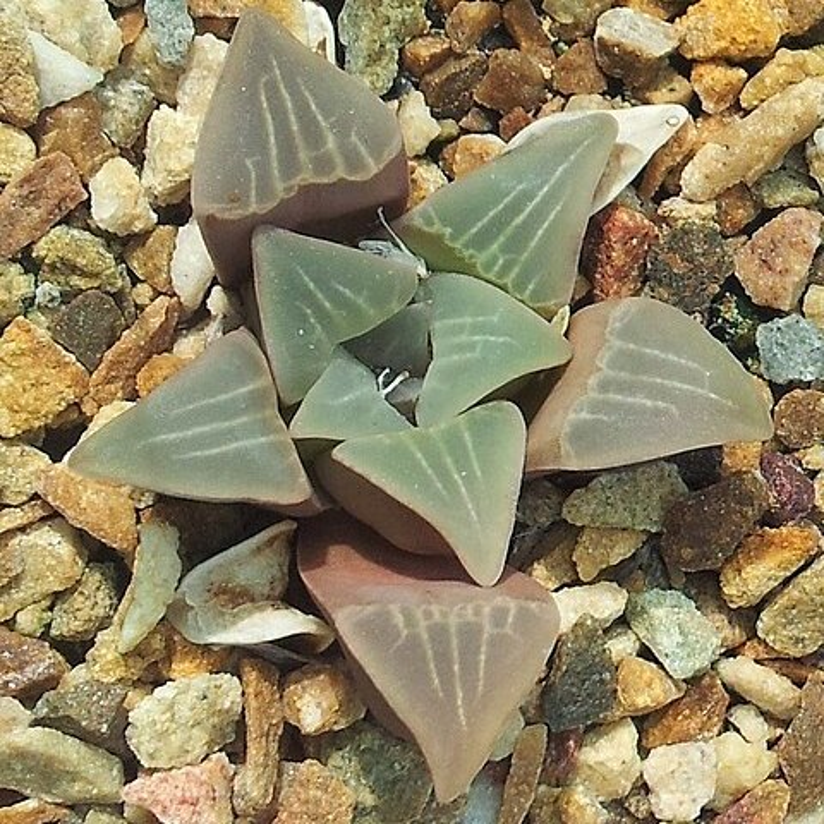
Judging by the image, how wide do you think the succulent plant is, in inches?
1.6 inches
